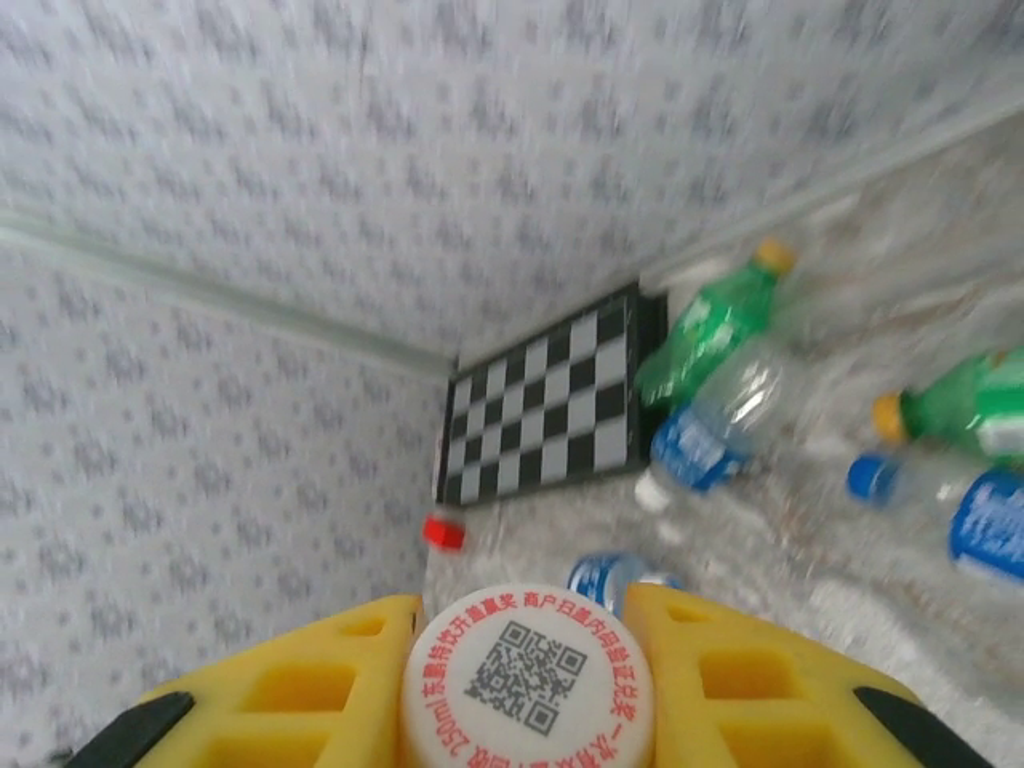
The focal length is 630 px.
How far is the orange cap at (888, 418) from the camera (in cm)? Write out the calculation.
Actual span ~ 2.7 cm
Edges: (883, 396), (894, 441)
Span in pixels = sqrt((894 - 883)**2 + (441 - 396)**2) = 46 px
Depth = focal length * actual span / span in pixels = 630 * 2.7 / 46 = 37.0 cm
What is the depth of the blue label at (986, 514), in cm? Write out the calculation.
Actual span ~ 4.6 cm
Edges: (986, 472), (986, 565)
Span in pixels = 565 - 472 = 93 px
Depth = focal length * actual span / span in pixels = 630 * 4.6 / 93 = 31.2 cm
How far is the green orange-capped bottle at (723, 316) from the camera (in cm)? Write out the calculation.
Actual span ~ 16.1 cm
Edges: (640, 395), (792, 253)
Span in pixels = sqrt((792 - 640)**2 + (395 - 253)**2) = 208 px
Depth = focal length * actual span / span in pixels = 630 * 16.1 / 208 = 48.8 cm
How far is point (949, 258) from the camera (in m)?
0.406
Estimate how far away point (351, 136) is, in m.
0.541
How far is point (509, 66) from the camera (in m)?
0.454
